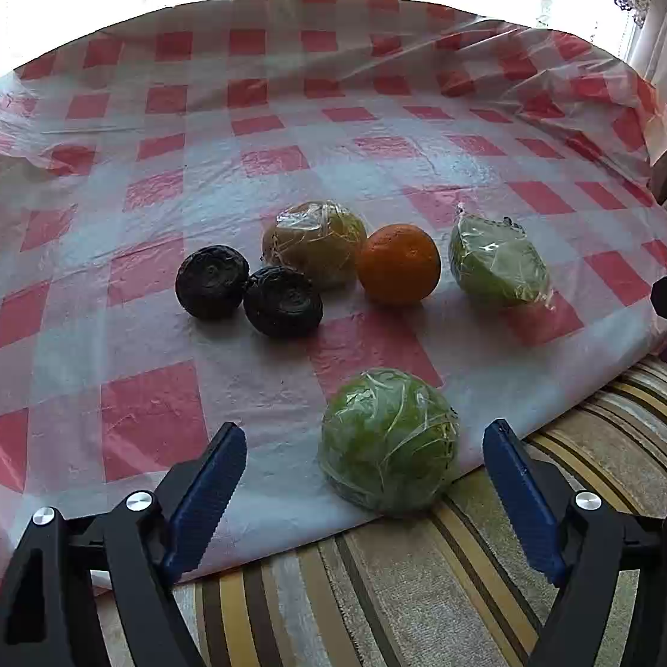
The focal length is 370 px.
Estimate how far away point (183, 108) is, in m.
0.373
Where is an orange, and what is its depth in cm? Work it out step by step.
Location: (399, 263)
Edges: (357, 264), (440, 264)
Apparent size = 440 - 357 = 83 px
Real size: about 4.3 cm
Depth = focal length * real size / apparent size = 370 * 4.3 / 83 = 19.2 cm
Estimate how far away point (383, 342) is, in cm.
19.1
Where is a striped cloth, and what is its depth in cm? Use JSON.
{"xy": [425, 613], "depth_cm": 10.7}
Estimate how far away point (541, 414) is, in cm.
16.9
